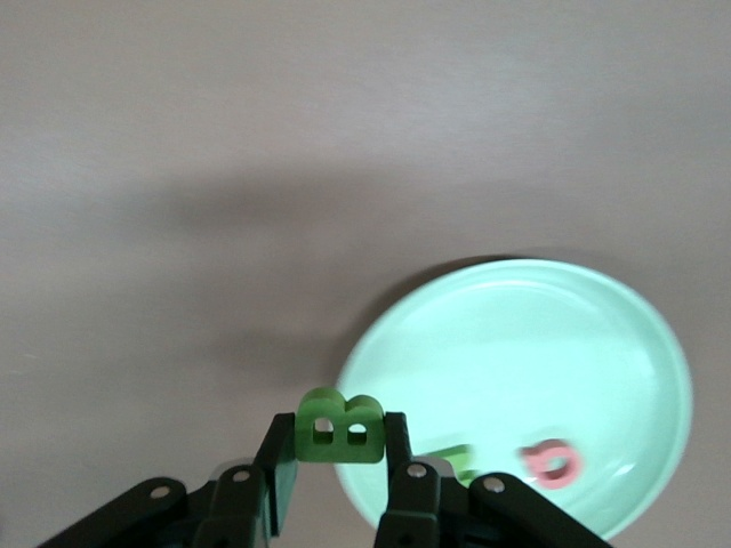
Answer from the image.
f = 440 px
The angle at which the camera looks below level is 76°.
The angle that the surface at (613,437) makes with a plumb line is 74°.
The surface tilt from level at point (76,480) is 0°.
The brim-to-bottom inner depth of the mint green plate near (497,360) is 24 millimetres.
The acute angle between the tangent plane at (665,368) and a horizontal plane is 60°.
